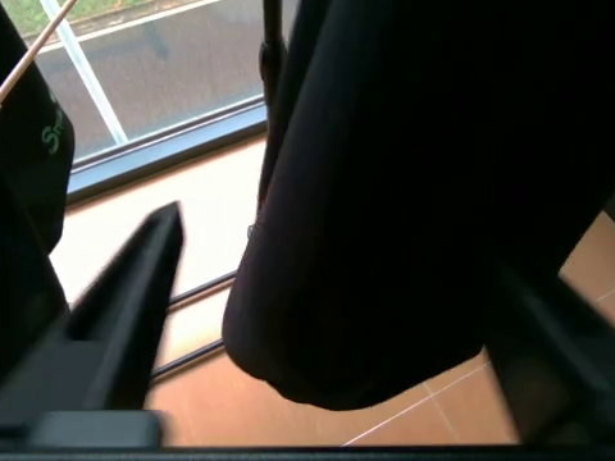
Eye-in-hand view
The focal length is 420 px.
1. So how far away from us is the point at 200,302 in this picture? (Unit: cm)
That's 110.8cm.
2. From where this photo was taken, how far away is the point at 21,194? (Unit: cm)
The camera is 47.6cm from the point at 21,194.
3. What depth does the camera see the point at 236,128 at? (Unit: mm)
Roughly 1277mm from the viewpoint.
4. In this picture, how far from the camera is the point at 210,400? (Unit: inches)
Roughly 39.7in from the viewpoint.
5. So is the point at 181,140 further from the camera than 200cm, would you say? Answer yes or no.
no
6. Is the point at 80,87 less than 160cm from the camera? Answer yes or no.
yes
